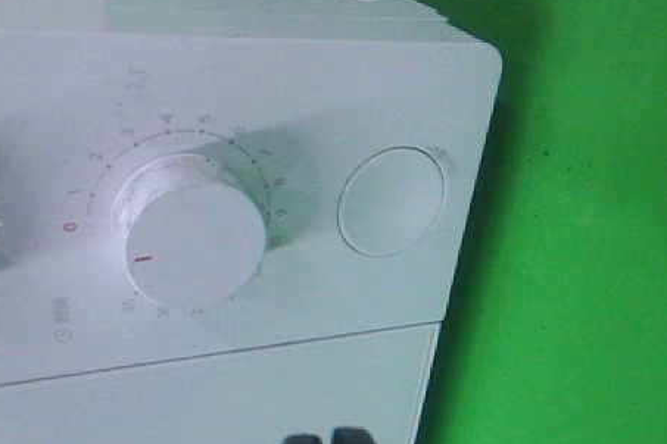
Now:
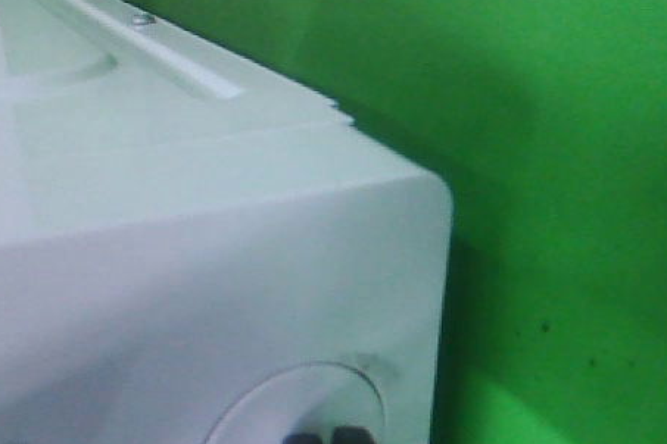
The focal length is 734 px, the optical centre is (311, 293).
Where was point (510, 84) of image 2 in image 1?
[543, 2]
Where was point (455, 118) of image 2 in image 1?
[509, 23]
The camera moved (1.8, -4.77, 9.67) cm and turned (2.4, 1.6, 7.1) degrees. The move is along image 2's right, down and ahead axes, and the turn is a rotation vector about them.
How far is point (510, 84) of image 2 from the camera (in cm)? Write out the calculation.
Match in image 1: (543, 2)
Lens distortion: small
Without the rotation = (543, 2) rotated by (-2.4, -1.6, -7.1) degrees = (482, 15)
Parallax in y = 15 - 84 = -69 px
Pixels from centre = 15 - 293 = -278 px
Depth = (focal length * move down - pixels from centre * move ahead) / parallax = (734 * (-4.77) - (-278) * 9.67) / (-69) = (-3501.18 - (-2688.26)) / (-69) = -812.92 / (-69) = 11.8 cm
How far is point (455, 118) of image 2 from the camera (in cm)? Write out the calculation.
Match in image 1: (509, 23)
Lens distortion: small
Without the rotation = (509, 23) rotated by (-2.4, -1.6, -7.1) degrees = (452, 38)
Parallax in y = 38 - 118 = -80 px
Pixels from centre = 38 - 293 = -255 px
Depth = (focal length * move down - pixels from centre * move ahead) / parallax = (734 * (-4.77) - (-255) * 9.67) / (-80) = (-3501.18 - (-2465.85)) / (-80) = -1035.33 / (-80) = 12.9 cm
